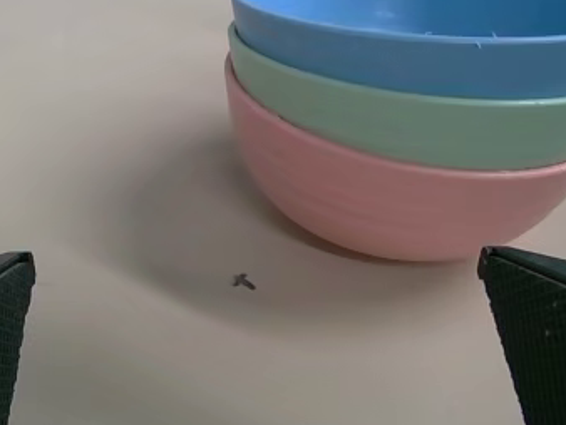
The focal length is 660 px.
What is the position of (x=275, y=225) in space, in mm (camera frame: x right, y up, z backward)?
(-3, -5, -252)

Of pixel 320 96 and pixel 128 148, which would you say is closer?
pixel 320 96

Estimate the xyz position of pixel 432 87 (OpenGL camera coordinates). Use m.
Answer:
(0.039, 0.033, -0.182)

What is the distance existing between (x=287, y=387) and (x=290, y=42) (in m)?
0.099

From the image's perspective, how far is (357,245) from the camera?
0.228 m

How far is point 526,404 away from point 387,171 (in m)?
0.109

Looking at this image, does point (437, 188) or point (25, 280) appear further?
point (437, 188)

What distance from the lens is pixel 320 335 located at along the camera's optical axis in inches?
8.19

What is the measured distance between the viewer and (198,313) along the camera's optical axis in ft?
0.686

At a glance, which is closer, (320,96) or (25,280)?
(25,280)

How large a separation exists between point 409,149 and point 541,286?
106 millimetres

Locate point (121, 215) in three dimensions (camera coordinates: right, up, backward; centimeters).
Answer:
(-6.1, -0.1, -24.6)

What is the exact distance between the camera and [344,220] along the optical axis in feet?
0.711

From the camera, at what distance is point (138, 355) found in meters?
0.190

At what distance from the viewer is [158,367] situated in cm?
18.8

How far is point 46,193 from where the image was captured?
0.253 metres

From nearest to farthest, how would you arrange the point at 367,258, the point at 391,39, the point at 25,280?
the point at 25,280
the point at 391,39
the point at 367,258

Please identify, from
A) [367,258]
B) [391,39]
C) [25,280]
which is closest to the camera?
[25,280]

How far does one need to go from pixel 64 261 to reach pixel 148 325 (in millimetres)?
42

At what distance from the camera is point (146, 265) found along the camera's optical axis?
22.5 cm

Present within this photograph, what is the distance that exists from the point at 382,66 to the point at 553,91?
0.151 feet

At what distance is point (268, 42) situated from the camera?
0.200 m
